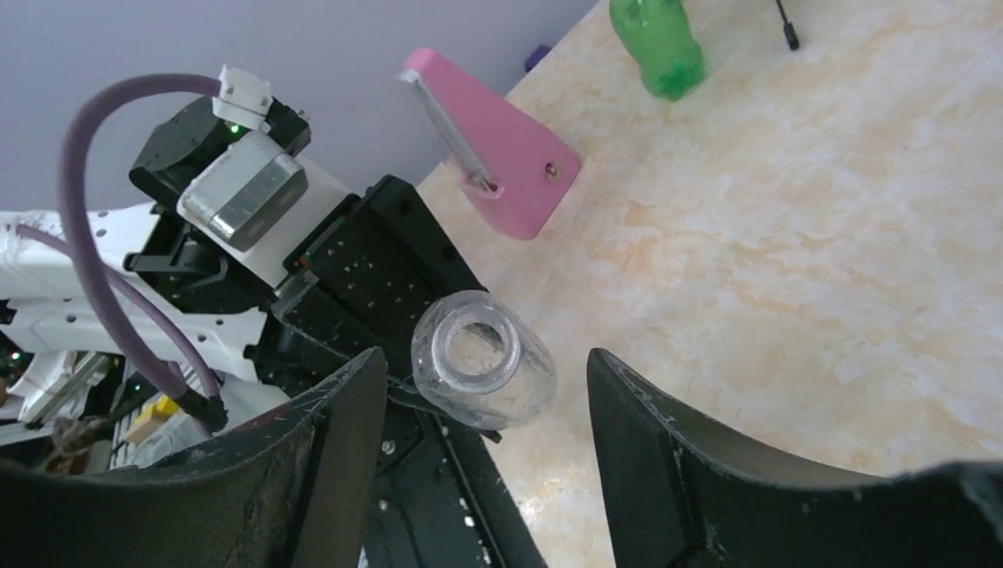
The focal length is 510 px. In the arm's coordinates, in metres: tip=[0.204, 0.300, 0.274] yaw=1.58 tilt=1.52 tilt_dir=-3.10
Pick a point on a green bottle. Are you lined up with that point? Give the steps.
Green bottle: pixel (670, 36)
Where the gripper would land if lowered straight down: (714, 524)
Gap right in the picture ≈ 0.081 m, ignoring height (the point only appears left of the landing spot because of the viewpoint)
Gap up in the picture ≈ 0.385 m
Picture right, in the arm's axes = (cos(yaw), sin(yaw)) = (cos(1.58), sin(1.58)) = (-0.009, 1.000)
Picture up, in the arm's axes = (-sin(yaw), cos(yaw)) = (-1.000, -0.009)
Move = gap right · picture right + gap up · picture up = 0.081 · (-0.009, 1.000) + 0.385 · (-1.000, -0.009) = (-0.386, 0.078) m
New position = tip + move = (0.204, 0.300) + (-0.386, 0.078) = (-0.182, 0.378) m
Distance to move = √((-0.386)² + 0.078²) = 0.394 m
Lined up (within 0.02 m)? 0.394 ≥ 0.02, so no
